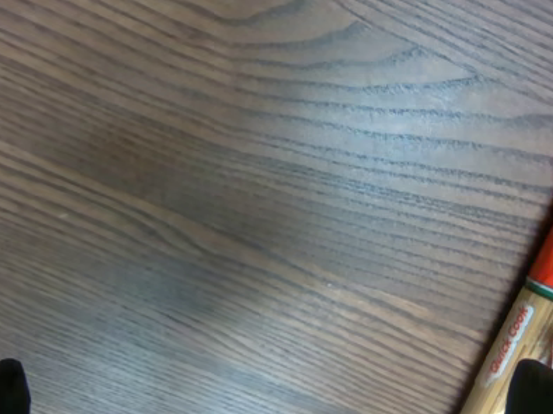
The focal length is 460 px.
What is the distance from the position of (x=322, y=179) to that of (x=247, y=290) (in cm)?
7.2

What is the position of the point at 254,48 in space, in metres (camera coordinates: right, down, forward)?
(-0.011, -0.077, 0.223)

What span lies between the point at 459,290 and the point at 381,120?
0.101m

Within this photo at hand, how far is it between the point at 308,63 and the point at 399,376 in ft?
0.584

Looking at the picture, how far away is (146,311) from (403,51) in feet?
0.620

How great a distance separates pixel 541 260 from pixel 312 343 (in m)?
0.125

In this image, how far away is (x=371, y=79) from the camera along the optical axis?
22.7 cm

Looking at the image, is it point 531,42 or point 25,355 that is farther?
point 25,355

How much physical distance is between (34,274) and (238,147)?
0.429 ft

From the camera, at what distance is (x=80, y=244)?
0.779 feet

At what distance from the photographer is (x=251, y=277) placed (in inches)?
9.58

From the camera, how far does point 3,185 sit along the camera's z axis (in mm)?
231

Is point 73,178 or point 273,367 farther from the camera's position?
point 273,367

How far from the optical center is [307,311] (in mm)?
248

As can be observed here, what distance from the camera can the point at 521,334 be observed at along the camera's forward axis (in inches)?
9.07

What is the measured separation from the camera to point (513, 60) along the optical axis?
0.745ft

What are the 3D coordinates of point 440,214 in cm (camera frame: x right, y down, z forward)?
(8.5, 0.4, 24.0)

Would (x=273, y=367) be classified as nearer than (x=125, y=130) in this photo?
No

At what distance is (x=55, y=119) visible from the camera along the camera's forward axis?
0.226 meters

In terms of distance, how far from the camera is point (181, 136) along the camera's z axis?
229mm

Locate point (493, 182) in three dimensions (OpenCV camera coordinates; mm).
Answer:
(112, -12, 238)
